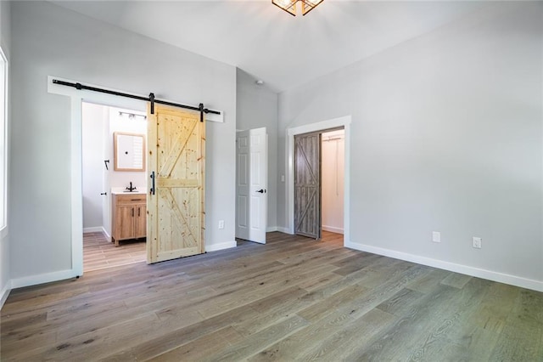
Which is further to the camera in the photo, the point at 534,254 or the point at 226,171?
the point at 226,171

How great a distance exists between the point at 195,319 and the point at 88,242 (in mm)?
3772

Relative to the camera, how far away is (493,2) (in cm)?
281

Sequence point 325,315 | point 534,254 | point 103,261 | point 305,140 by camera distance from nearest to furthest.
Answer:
point 325,315, point 534,254, point 103,261, point 305,140

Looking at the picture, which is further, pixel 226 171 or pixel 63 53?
pixel 226 171

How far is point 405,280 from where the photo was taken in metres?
2.86

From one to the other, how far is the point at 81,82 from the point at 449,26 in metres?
4.60

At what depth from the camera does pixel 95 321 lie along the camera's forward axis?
79.3 inches

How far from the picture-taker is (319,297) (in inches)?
95.4

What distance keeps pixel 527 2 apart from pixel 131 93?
4678mm

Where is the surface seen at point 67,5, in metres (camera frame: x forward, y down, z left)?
(2.85, -1.99, 2.32)

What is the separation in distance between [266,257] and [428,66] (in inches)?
137

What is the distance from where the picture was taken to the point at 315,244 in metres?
4.54

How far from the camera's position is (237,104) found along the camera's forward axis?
516 centimetres

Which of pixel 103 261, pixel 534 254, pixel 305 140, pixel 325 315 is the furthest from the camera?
pixel 305 140

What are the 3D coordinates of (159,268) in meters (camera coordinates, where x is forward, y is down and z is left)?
(3.24, 1.14, 1.45)

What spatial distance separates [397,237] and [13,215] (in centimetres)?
471

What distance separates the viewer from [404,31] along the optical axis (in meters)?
3.37

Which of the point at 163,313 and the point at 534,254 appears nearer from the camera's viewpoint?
the point at 163,313

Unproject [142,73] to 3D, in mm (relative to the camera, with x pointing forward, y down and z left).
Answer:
(3443, -1475, 1767)

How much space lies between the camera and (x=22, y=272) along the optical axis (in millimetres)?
2660

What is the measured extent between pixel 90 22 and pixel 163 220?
2.62 metres

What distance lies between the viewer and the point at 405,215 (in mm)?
3623
